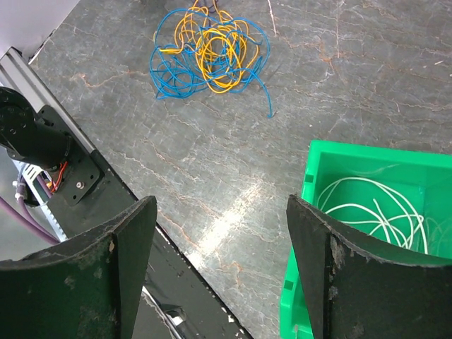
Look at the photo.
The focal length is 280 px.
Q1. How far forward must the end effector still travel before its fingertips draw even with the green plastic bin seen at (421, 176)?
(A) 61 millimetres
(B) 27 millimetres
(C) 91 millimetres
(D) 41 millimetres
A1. (A)

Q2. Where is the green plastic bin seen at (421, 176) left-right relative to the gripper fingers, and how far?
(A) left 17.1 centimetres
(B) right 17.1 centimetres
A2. (B)

